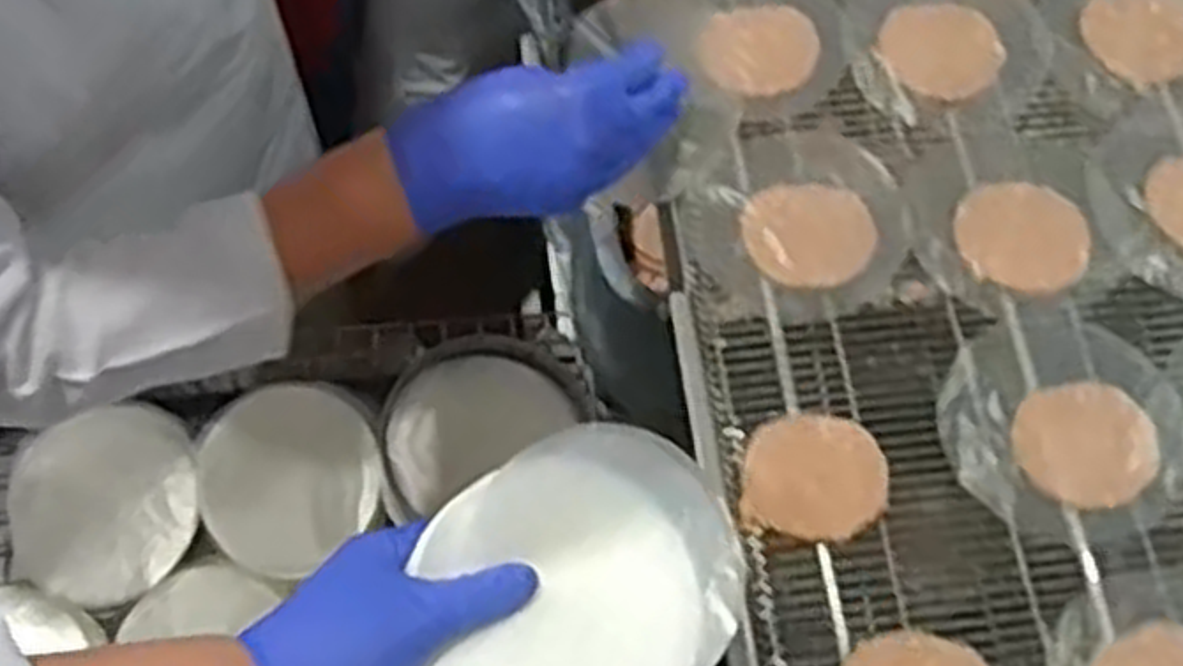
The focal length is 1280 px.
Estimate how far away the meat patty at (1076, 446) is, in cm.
65.5
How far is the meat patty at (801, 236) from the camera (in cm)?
70.4
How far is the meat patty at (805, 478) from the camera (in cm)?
64.8
